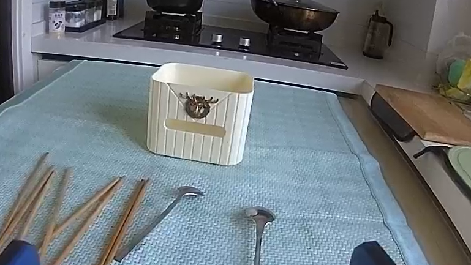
the cream utensil holder width estimate = 15.8 cm
the metal spoon at (x=261, y=216) distance to camera = 47.8 cm
depth of the cream utensil holder = 57.6 cm
